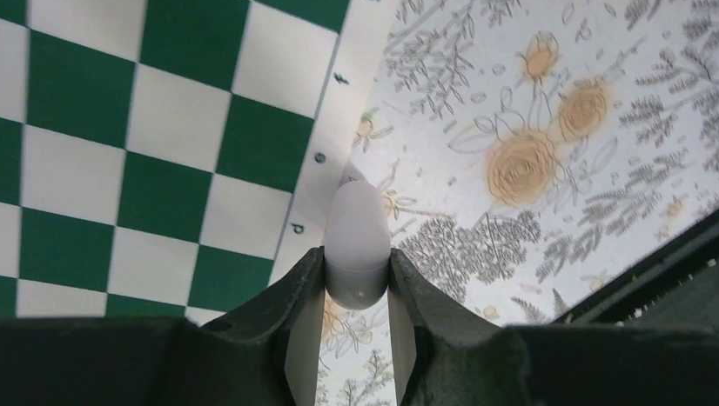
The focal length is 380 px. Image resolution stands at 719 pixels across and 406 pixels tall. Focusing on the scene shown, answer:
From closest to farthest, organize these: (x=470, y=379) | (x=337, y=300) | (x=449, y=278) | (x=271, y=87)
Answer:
(x=470, y=379)
(x=337, y=300)
(x=271, y=87)
(x=449, y=278)

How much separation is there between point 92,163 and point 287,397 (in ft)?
0.484

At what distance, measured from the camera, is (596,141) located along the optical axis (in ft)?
0.653

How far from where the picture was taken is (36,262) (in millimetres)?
171

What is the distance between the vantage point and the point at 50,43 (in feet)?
0.466

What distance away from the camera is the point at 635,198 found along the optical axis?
0.217 m

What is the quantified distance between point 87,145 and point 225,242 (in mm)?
70

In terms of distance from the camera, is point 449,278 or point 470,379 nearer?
point 470,379

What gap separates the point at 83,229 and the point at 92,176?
26 millimetres

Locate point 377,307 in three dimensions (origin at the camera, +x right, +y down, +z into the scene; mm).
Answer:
(10, 60, 214)

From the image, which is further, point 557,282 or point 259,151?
point 557,282

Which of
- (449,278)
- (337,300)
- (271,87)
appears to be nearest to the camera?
(337,300)

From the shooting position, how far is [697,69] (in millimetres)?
194

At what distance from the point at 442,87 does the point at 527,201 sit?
81 mm

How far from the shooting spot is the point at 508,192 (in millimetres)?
201

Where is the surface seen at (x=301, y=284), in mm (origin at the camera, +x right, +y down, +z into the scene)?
(-15, 22, 100)

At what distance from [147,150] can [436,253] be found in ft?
0.495

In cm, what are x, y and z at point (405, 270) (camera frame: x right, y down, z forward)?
(1.4, 2.1, 11.3)

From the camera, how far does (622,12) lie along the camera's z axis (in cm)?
17.6

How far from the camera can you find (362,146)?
0.178 m

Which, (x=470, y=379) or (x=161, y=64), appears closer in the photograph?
(x=470, y=379)

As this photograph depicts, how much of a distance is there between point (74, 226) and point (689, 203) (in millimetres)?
337

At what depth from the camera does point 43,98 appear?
0.487 ft
